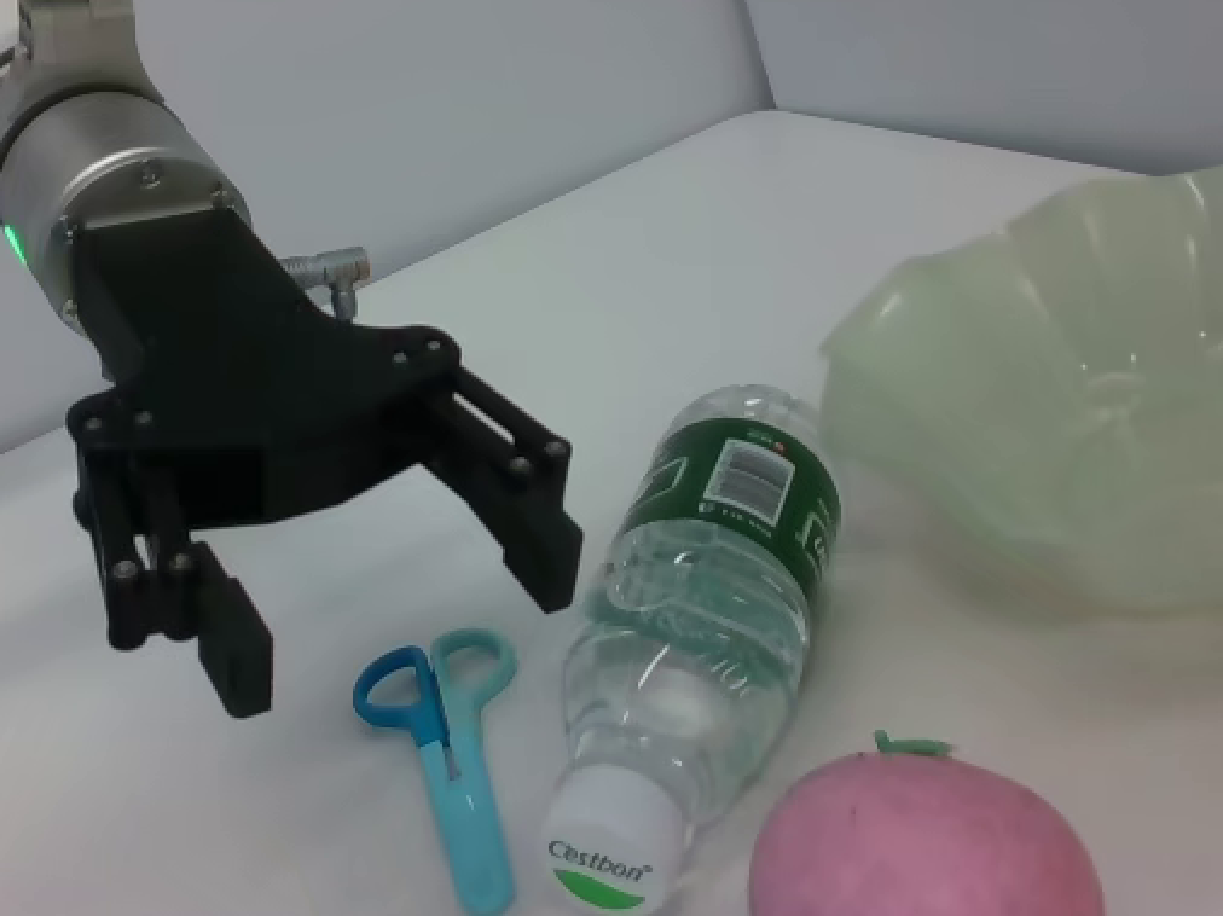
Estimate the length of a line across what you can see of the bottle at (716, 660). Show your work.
Actual span: about 5.6 cm
Opposite edges: (586, 620), (796, 685)
Apparent span = sqrt((796 - 586)^2 + (685 - 620)^2) = 220 px
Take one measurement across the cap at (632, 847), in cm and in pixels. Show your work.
Actual span: about 3.1 cm
Opposite edges: (546, 819), (679, 863)
Apparent span = sqrt((679 - 546)^2 + (863 - 819)^2) = 140 px
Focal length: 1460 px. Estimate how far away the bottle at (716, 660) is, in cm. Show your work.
Distance from the camera = focal length * actual span / apparent span = 1460 * 5.6 / 220 = 37.2 cm
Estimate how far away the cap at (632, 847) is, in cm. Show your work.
Distance from the camera = focal length * actual span / apparent span = 1460 * 3.1 / 140 = 32.3 cm
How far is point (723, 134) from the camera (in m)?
0.89
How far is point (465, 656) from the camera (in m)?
0.47
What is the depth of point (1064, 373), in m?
0.48
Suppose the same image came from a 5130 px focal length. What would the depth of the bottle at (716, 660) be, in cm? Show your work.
Distance from the camera = focal length * actual span / apparent span = 5130 * 5.6 / 220 = 130.6 cm
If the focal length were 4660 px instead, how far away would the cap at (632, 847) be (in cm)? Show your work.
Distance from the camera = focal length * actual span / apparent span = 4660 * 3.1 / 140 = 103.2 cm
